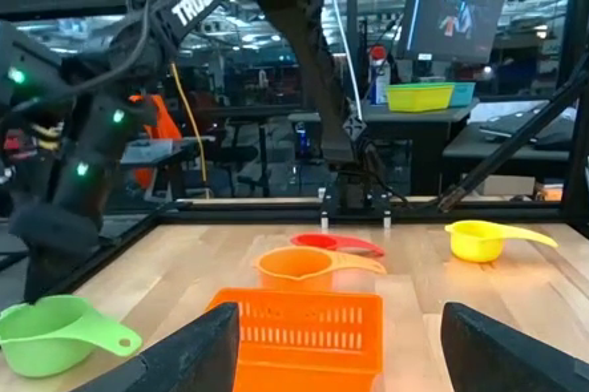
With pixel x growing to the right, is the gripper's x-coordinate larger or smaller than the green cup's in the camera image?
Larger.

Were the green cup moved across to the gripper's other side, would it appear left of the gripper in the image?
No.

